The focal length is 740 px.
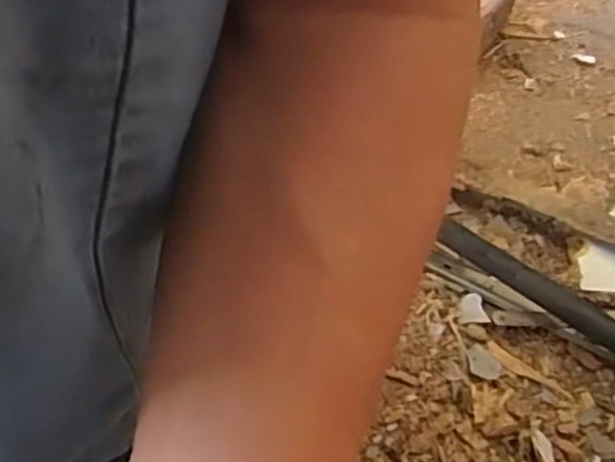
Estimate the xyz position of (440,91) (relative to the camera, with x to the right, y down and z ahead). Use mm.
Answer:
(39, -42, 216)

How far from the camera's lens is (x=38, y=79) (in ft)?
0.525

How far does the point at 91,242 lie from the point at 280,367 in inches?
2.73

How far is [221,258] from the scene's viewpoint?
0.206m

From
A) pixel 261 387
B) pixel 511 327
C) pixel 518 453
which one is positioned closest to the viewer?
pixel 261 387

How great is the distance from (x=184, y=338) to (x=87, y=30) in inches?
3.50

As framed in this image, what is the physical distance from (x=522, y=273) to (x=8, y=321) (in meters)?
0.361

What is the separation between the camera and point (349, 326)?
202 millimetres

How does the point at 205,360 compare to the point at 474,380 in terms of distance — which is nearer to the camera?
the point at 205,360

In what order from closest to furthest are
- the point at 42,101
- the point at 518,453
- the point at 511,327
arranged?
the point at 42,101, the point at 518,453, the point at 511,327

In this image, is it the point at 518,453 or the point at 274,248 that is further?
the point at 518,453

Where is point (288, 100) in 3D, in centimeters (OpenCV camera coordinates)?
(-0.6, -3.8, 21.3)

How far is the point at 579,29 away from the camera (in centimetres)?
67.6

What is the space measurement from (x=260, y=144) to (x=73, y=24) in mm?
69

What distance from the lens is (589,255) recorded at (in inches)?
19.92

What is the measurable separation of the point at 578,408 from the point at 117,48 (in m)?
0.389

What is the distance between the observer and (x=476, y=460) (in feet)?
1.447

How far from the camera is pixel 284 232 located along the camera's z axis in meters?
0.203

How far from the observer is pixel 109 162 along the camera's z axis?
7.77 inches

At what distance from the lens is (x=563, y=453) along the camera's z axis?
1.447ft

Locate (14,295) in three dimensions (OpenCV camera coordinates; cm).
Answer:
(-7.4, 1.6, 18.8)

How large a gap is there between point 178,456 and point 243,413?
2.0cm
